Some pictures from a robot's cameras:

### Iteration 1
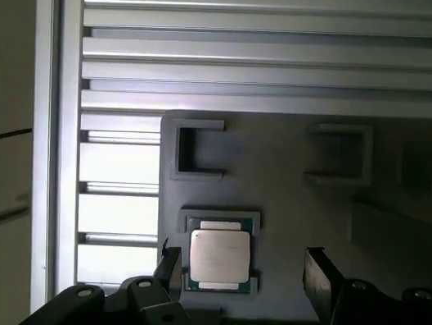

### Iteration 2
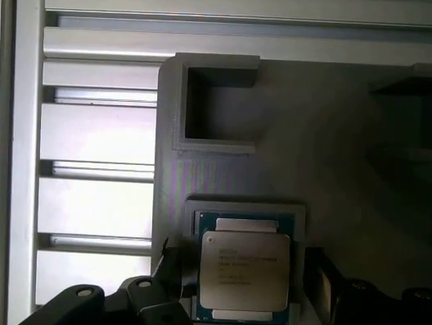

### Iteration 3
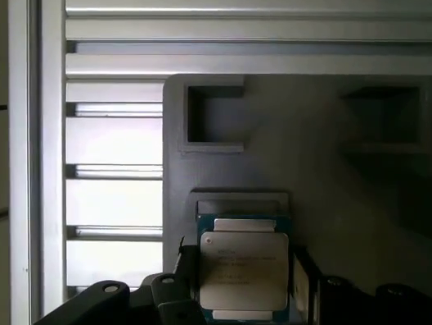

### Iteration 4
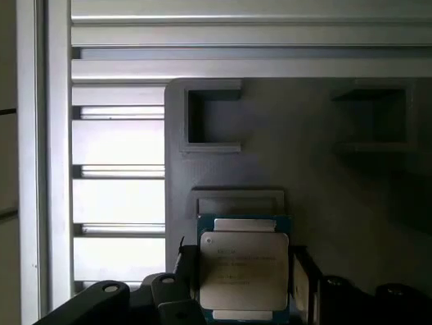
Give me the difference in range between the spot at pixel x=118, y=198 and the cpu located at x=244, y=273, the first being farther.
6.5 cm
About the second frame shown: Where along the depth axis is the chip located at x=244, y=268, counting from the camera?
15.2 cm
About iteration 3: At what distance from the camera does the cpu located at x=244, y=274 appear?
15.4 cm
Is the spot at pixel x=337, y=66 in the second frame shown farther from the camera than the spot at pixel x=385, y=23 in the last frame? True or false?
False
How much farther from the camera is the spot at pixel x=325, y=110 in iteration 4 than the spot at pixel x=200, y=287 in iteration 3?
5.2 cm
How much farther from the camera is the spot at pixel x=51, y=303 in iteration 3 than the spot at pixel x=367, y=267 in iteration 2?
4.6 cm
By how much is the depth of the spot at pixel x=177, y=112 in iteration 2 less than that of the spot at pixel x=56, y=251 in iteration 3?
8.4 cm
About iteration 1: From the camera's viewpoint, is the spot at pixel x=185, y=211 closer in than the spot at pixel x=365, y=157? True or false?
False
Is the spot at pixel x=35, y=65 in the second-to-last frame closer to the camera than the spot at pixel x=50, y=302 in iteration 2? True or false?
False
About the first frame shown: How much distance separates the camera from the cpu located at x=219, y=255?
22.9 cm
